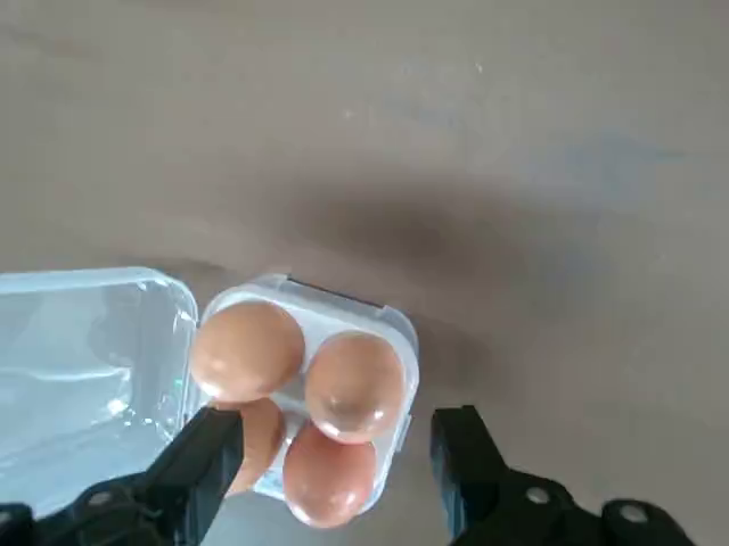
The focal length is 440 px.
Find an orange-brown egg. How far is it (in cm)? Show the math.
Position in the image: (355, 383)
Edges: (354, 332), (354, 443)
Apparent span = 443 − 332 = 111 px
Physical span ≈ 4.6 cm
Depth = focal length × physical span ÷ apparent span = 440 × 4.6 ÷ 111 = 18.2 cm
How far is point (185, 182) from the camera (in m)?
0.224
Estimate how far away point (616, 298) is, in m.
0.204
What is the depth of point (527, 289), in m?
0.210
